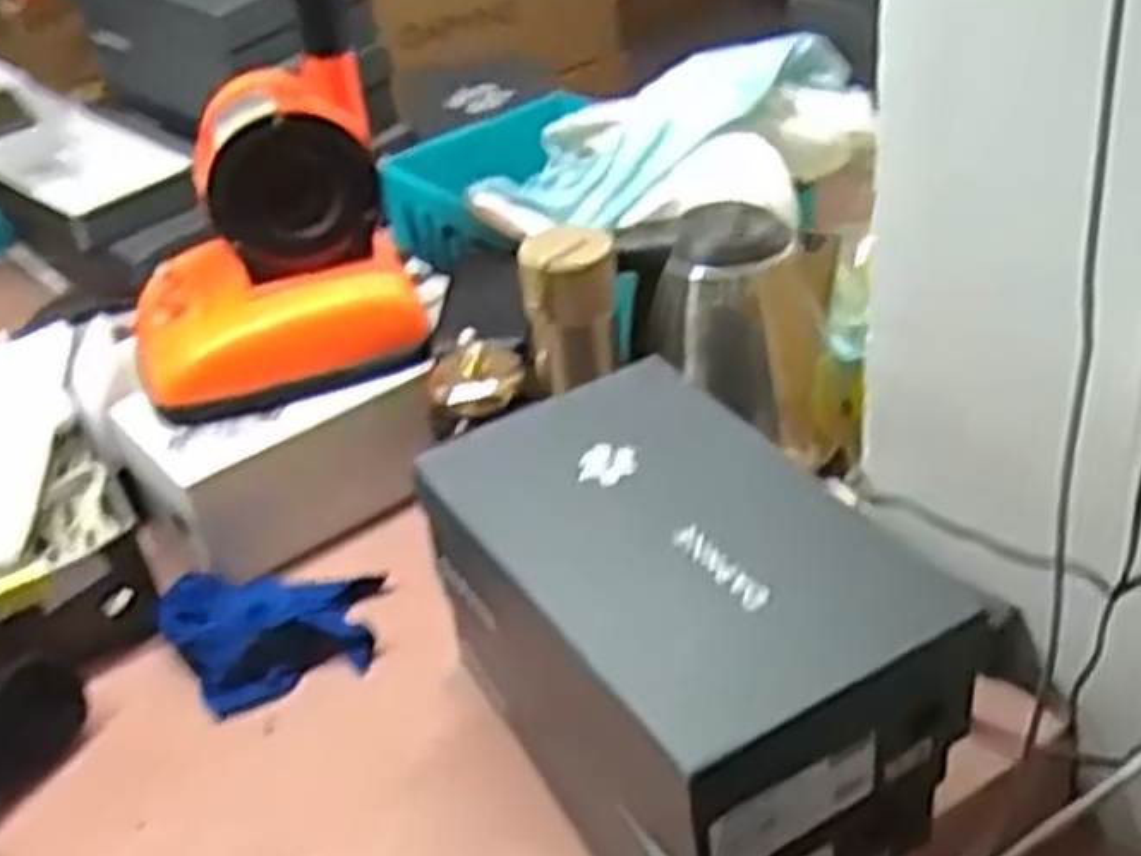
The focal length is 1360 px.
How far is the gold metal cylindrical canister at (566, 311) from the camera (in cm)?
96.0
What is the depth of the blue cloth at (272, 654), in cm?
96.1
